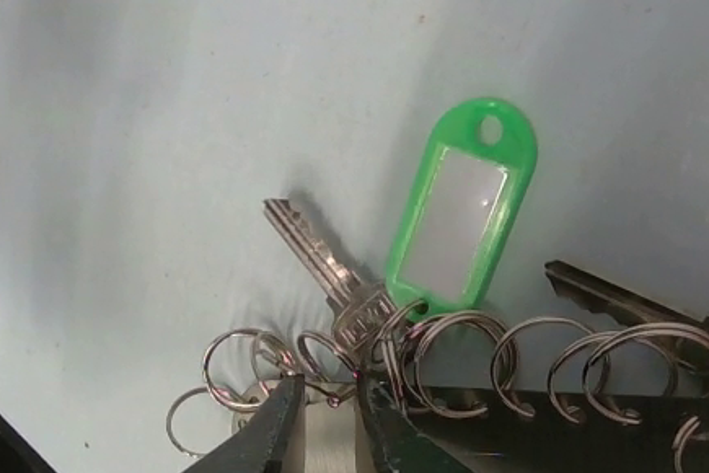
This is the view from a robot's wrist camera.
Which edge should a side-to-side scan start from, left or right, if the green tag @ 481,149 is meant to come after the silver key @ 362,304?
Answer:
Left
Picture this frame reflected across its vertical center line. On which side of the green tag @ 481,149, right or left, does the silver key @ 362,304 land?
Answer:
Right
